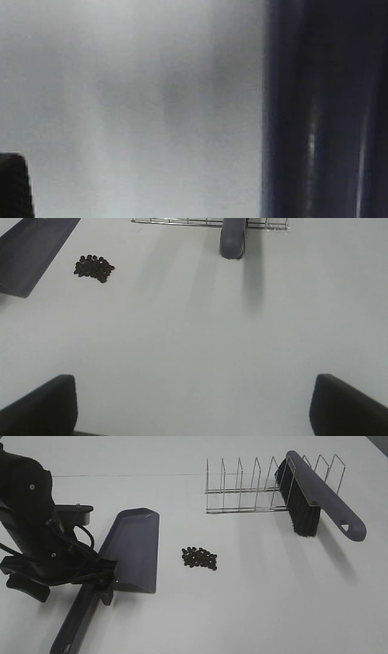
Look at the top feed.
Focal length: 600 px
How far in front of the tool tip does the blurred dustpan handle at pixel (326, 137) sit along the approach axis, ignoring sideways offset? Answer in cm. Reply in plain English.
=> The axial distance from the jaws to the blurred dustpan handle at pixel (326, 137) is 3.6 centimetres.
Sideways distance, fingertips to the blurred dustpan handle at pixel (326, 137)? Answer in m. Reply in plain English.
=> The side-to-side move that centers the gripper on the blurred dustpan handle at pixel (326, 137) is 0.015 metres to the right.
